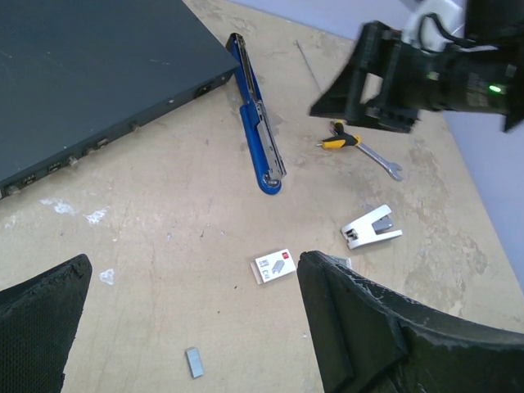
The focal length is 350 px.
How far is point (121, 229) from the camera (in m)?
0.403
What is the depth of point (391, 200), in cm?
61.9
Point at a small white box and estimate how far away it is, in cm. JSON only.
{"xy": [273, 265], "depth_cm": 44.6}
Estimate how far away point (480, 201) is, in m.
0.738
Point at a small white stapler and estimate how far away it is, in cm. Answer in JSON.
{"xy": [362, 232], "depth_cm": 51.9}
